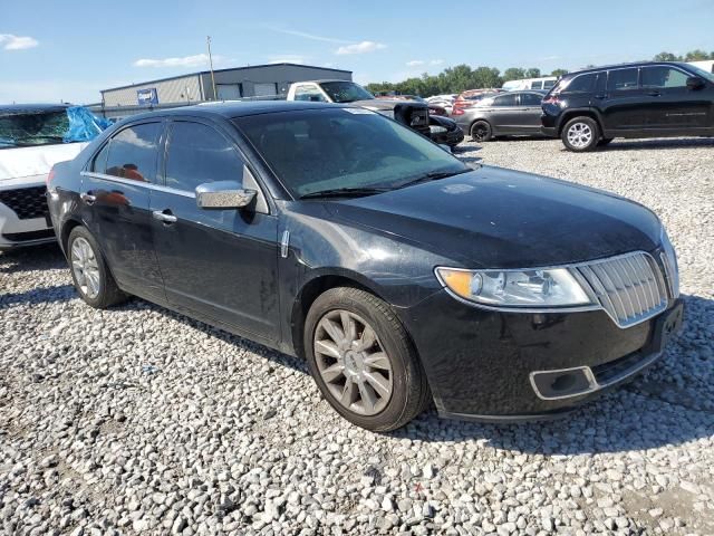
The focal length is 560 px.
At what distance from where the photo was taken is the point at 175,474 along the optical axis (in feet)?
8.99

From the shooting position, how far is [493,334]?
2.38 meters

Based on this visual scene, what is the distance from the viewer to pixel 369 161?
357cm

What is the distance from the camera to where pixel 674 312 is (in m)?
2.77

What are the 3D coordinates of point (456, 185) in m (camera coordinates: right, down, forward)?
(0.58, -0.48, 3.30)

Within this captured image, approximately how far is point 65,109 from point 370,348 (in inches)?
299

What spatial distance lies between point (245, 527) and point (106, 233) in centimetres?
287

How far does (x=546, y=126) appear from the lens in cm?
1306

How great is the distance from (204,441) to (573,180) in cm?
811

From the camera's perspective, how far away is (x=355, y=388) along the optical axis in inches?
115

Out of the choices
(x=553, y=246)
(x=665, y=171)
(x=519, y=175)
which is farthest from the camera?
(x=665, y=171)

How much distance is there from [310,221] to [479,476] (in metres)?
1.48

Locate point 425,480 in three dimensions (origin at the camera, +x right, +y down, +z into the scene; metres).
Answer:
(0.31, 0.97, 2.56)

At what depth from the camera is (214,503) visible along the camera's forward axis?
2516mm

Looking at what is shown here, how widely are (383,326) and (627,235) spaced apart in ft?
4.19

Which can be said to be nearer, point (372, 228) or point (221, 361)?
point (372, 228)

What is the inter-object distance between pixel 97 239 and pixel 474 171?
3.02 metres

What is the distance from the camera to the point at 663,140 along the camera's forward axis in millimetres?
13875

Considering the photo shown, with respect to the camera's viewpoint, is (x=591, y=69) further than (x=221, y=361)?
Yes

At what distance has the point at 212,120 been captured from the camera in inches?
142

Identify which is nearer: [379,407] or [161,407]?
[379,407]

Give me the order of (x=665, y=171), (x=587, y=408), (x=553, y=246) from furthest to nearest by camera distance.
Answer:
(x=665, y=171) > (x=587, y=408) > (x=553, y=246)

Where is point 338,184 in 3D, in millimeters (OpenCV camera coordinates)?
(-106, -478, 3244)
